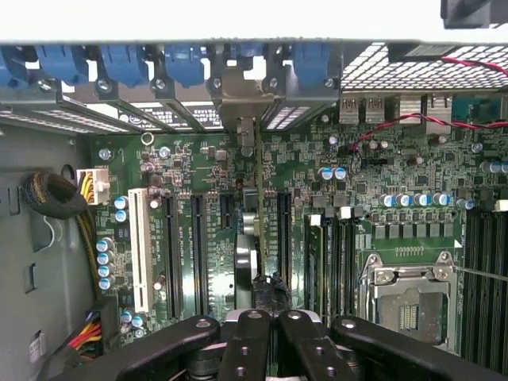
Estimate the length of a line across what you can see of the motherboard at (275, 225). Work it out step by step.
Physical size ~ 27.5 cm
Opposite edges: (97, 220), (467, 231)
Size in pixels = sqrt((467 - 97)**2 + (231 - 220)**2) = 370 px
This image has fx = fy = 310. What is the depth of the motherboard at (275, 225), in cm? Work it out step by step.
Distance = focal length * physical size / size in pixels = 310 * 27.5 / 370 = 23.0 cm
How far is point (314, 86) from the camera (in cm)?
11.4
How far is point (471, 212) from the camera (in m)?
0.233
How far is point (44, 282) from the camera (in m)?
0.177
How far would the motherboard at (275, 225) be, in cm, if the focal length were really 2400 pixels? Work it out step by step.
Distance = focal length * physical size / size in pixels = 2400 * 27.5 / 370 = 178.4 cm
